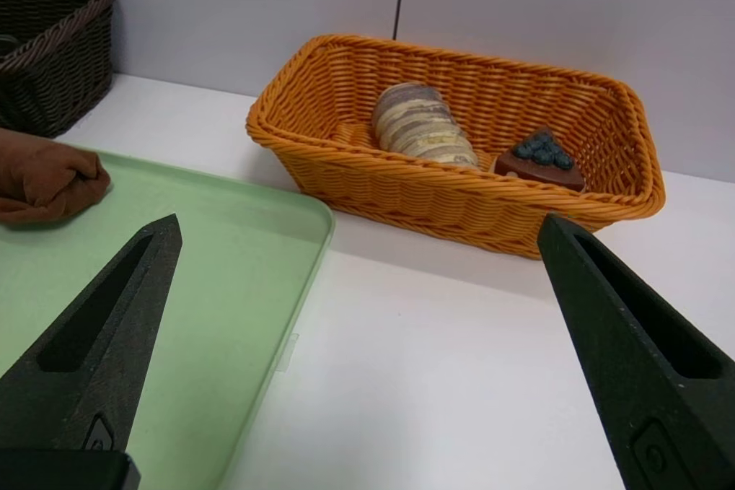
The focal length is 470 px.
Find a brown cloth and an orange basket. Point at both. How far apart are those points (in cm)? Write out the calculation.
Brown cloth: at (27, 179), depth ≈ 35.3 cm
Orange basket: at (462, 204), depth ≈ 34.5 cm
Gap in the image plane ≈ 32.9 cm
Depth gap = 35.3 − 34.5 = 0.8 cm
Distance = √(gap in the image plane² + depth gap²) = √(32.9² + 0.8²) = 32.9 cm
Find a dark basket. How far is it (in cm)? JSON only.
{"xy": [27, 90], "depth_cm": 42.7}
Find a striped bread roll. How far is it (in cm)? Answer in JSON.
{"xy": [417, 132], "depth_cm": 40.0}
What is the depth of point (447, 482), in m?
0.26
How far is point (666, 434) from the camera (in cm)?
6.9
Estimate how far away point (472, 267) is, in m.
0.38
